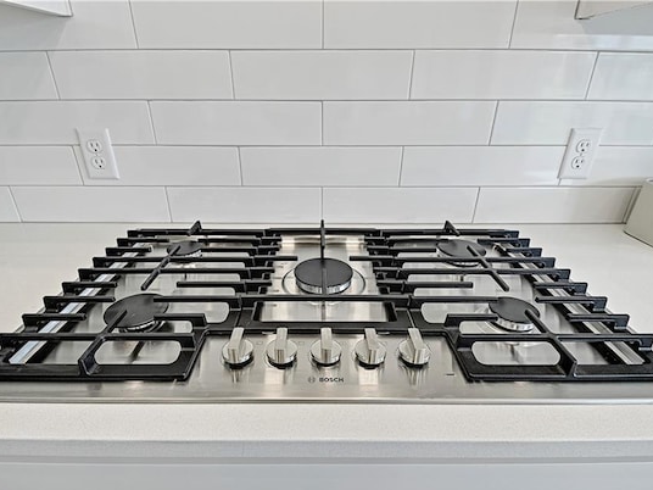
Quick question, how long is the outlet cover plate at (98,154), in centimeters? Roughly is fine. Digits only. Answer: 12
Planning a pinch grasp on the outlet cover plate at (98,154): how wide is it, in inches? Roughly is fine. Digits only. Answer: 3
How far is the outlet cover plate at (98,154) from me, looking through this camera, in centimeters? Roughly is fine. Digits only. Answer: 105
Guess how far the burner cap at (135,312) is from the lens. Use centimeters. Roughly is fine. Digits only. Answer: 75
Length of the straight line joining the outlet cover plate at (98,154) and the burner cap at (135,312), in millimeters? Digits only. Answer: 477
